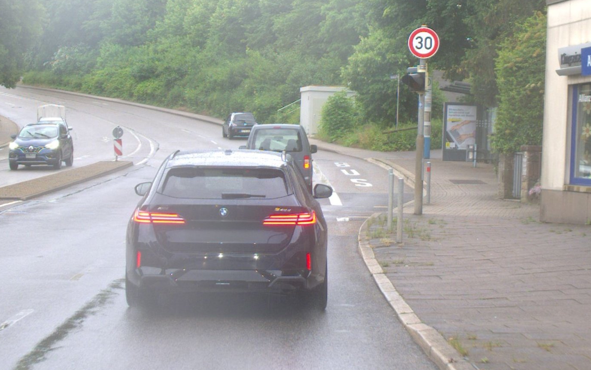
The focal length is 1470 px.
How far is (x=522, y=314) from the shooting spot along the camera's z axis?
13.2m

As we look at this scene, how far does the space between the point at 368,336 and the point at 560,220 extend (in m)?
13.5

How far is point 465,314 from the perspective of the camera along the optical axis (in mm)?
13279

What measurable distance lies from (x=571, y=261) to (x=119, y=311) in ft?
22.0

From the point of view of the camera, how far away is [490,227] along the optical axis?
77.5 feet

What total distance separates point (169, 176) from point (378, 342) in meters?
2.26

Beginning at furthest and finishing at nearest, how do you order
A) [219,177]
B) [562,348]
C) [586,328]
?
[219,177]
[586,328]
[562,348]

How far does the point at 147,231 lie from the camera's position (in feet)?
41.2

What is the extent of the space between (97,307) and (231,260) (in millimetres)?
1211

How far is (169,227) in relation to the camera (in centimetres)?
1255

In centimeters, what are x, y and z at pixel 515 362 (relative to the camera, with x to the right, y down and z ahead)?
(146, 117, 982)

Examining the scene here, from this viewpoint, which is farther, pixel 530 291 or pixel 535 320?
pixel 530 291

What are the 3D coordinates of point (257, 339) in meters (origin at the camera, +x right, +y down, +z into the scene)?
(-0.32, 1.30, 12.51)

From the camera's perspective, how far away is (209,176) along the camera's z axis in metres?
12.6

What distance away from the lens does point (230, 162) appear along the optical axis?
12564 mm

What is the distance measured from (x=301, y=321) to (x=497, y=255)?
22.0 feet

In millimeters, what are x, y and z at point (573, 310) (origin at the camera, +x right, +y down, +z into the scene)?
(2506, 1122, 13385)

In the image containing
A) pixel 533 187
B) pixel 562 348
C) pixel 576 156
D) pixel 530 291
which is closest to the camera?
pixel 562 348

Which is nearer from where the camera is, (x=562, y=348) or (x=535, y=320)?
(x=562, y=348)

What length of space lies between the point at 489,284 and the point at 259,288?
398 cm

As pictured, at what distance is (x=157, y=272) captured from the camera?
12593mm

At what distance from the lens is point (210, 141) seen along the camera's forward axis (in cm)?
1261

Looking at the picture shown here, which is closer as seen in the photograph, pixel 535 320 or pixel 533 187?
pixel 535 320
